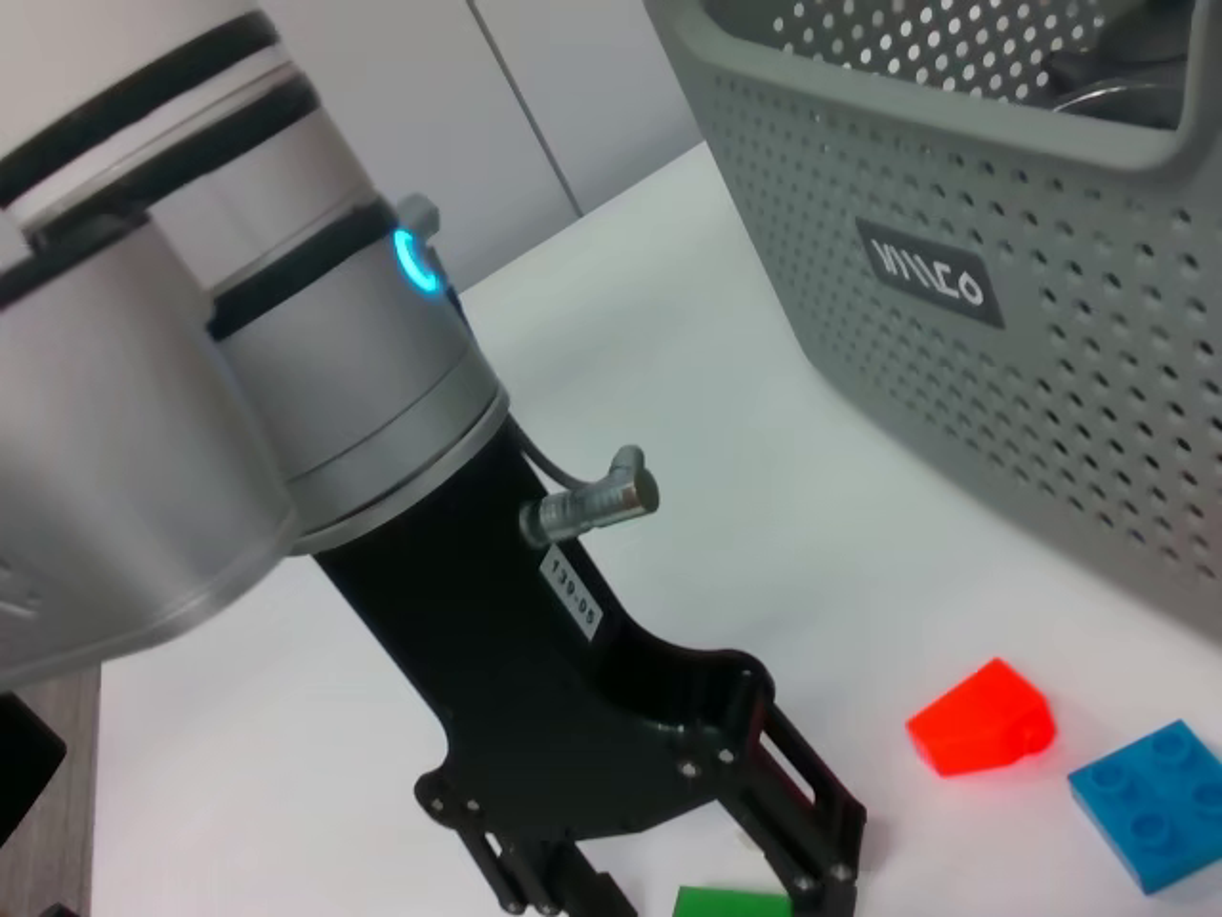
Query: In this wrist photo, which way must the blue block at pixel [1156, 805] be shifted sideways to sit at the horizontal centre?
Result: Left.
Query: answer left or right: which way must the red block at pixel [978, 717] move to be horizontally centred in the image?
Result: Left.
